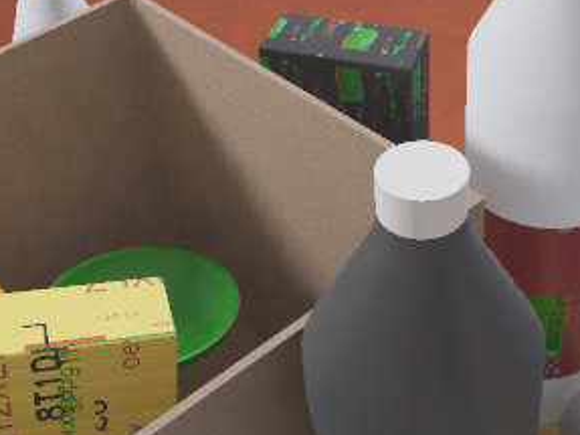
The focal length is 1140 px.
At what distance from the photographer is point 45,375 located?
477mm

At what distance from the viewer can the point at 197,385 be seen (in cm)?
70.4

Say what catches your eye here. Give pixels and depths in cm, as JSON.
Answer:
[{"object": "bottle", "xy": [560, 130], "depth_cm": 52.0}]

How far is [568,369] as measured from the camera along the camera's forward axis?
631 millimetres

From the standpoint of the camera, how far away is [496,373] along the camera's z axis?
375mm

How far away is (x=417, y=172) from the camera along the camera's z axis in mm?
355

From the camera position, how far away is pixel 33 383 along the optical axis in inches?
18.81
